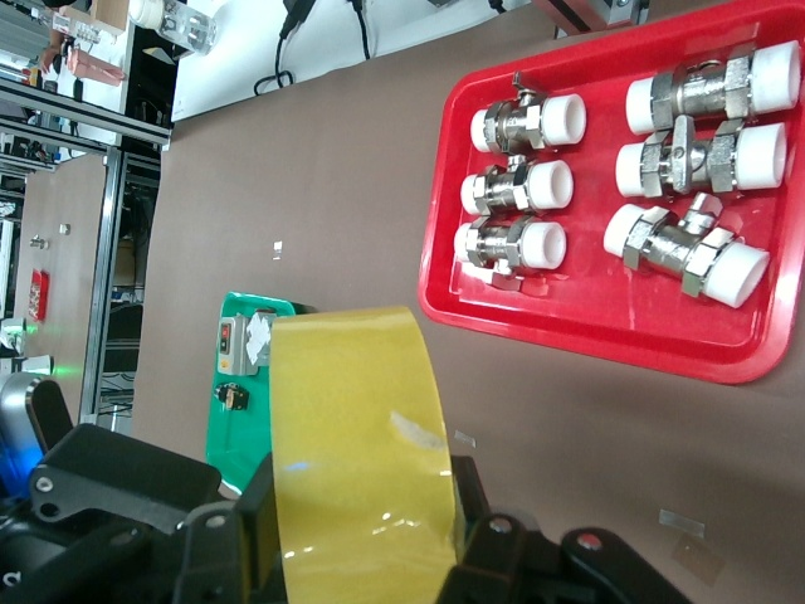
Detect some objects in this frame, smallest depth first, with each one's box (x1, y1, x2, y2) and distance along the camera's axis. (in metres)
- metal valve with white caps: [626, 40, 801, 135], 0.306 m
- metal valve with white caps: [616, 116, 787, 198], 0.312 m
- metal valve with white caps: [604, 194, 770, 308], 0.319 m
- red plastic tray: [419, 0, 805, 384], 0.418 m
- metal valve with white caps: [454, 216, 567, 276], 0.421 m
- metal valve with white caps: [470, 72, 586, 155], 0.424 m
- metal valve with white caps: [460, 155, 574, 215], 0.426 m
- green plastic tray: [206, 292, 304, 492], 0.856 m
- small red tray: [29, 269, 50, 322], 2.599 m

